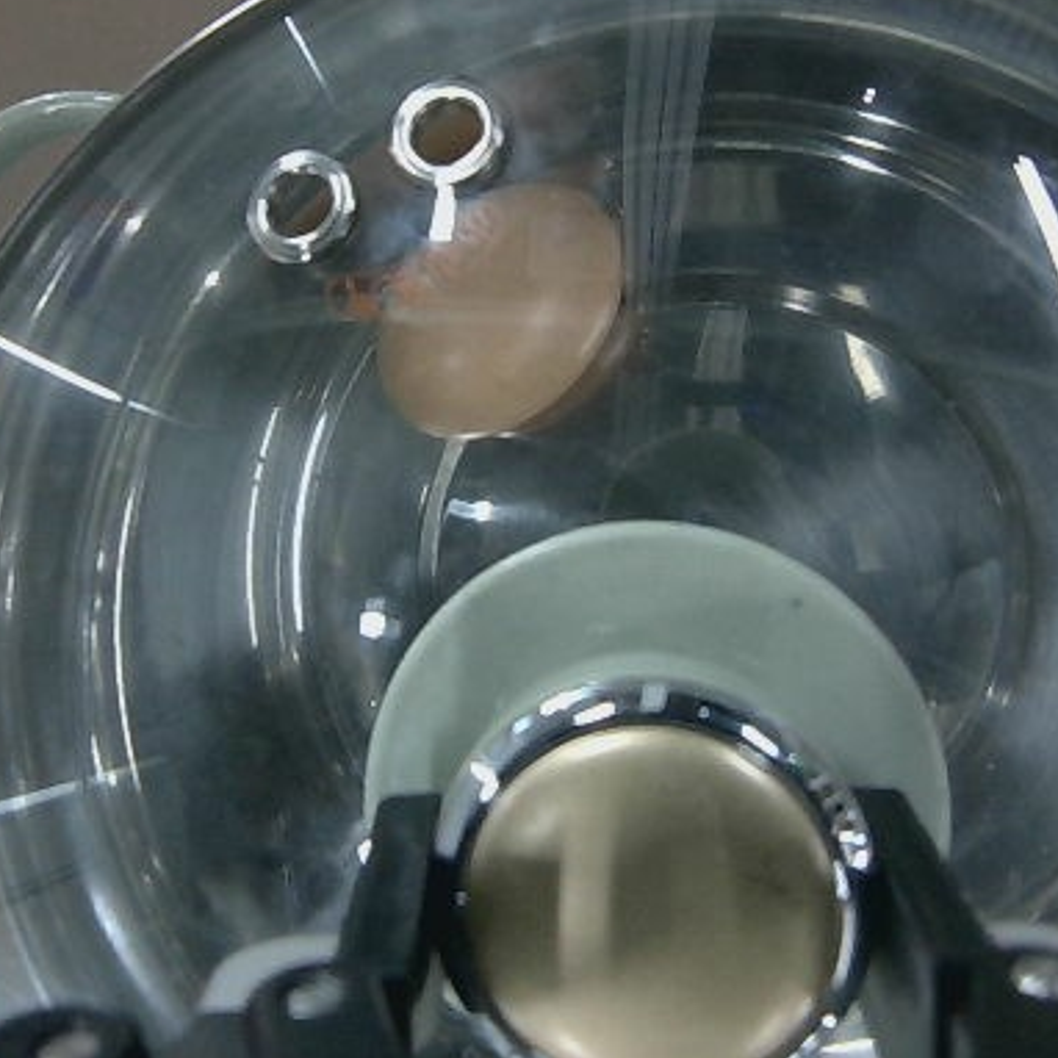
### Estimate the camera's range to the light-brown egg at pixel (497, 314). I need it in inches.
10.0 inches

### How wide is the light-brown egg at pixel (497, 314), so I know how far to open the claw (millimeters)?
56 millimeters

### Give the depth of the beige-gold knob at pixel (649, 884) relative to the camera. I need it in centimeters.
12.7 centimeters

